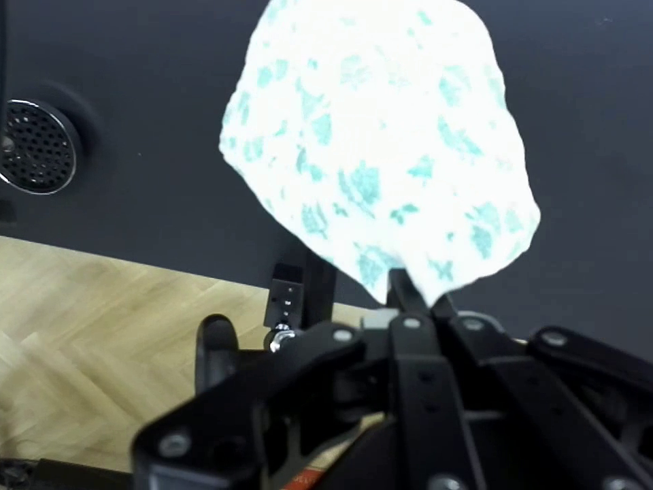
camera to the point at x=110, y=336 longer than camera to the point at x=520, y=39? Yes.
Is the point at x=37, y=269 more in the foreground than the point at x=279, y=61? No.
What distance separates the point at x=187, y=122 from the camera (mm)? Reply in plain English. Approximately 486 millimeters.
